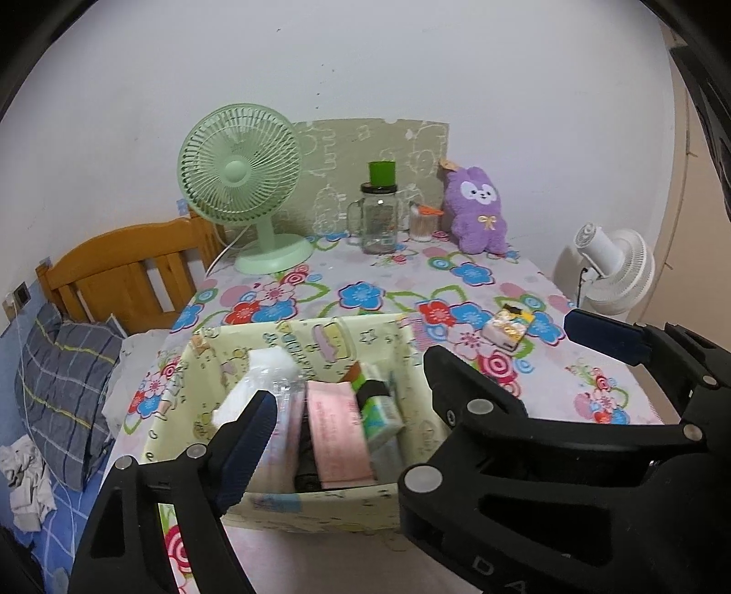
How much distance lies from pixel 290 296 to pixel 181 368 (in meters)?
0.271

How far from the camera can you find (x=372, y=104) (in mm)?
493

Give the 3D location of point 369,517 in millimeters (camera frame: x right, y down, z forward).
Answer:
(1, 119, 140)

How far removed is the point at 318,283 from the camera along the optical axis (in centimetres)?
48.0

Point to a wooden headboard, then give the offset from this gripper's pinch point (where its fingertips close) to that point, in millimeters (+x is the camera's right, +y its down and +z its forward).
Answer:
(128, 270), offset (-717, -182, 474)

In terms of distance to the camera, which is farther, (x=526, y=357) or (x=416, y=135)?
(x=416, y=135)

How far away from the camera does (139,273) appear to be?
620 mm

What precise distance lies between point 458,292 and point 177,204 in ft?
2.284

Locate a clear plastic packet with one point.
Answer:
[274, 379]

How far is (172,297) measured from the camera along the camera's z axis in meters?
0.689

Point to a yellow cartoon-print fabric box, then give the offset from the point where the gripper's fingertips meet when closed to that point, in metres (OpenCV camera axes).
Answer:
[320,327], offset (-0.040, -0.028, 0.106)

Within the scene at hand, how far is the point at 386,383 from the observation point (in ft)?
0.786

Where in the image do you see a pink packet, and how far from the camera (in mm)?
(338, 434), 195 mm

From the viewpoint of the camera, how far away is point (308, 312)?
1.358ft

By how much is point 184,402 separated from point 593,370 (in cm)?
47.4

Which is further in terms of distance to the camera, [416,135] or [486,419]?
[416,135]

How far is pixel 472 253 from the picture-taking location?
57.3 centimetres

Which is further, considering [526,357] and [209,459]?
[526,357]

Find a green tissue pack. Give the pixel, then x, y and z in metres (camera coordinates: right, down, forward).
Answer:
(379, 416), at (0.009, 0.074, 0.206)

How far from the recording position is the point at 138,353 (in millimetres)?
464

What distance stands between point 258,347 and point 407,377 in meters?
0.133

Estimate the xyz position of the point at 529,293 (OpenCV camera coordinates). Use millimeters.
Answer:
(292, -48, 451)
